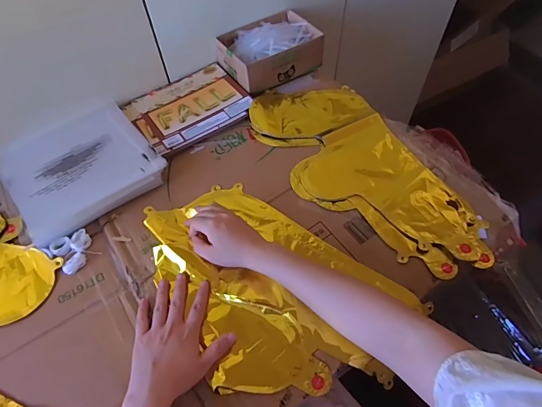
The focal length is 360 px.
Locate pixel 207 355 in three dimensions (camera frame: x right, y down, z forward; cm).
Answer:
(-7.6, 18.1, 42.4)

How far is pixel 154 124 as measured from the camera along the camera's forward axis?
0.661 meters

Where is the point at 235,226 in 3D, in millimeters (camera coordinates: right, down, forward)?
(-49, 31, 485)

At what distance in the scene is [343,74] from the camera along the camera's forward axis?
1349 millimetres

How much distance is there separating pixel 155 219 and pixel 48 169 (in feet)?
0.722

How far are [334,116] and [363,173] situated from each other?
0.136 meters

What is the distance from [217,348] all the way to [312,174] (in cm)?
31.1

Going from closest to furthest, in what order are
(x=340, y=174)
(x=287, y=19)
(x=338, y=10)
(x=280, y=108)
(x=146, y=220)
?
(x=146, y=220) < (x=340, y=174) < (x=280, y=108) < (x=287, y=19) < (x=338, y=10)

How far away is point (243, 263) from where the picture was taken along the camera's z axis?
47.5cm

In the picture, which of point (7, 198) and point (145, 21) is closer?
point (7, 198)

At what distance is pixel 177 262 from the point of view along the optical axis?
0.502m

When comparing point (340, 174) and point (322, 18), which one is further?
point (322, 18)

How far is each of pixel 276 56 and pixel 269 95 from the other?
0.072 m

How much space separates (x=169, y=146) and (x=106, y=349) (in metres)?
0.337

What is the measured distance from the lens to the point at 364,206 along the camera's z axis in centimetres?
56.4

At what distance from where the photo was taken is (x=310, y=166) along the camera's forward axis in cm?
61.0

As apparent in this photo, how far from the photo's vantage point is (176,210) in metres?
0.552

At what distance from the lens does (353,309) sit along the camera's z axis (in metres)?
0.422

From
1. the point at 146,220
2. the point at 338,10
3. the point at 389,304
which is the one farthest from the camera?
the point at 338,10

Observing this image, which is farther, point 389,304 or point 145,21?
point 145,21

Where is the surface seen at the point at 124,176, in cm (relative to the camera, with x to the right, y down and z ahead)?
(-23.8, -4.3, 57.8)

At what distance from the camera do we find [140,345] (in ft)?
1.416

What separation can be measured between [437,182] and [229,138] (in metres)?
0.366
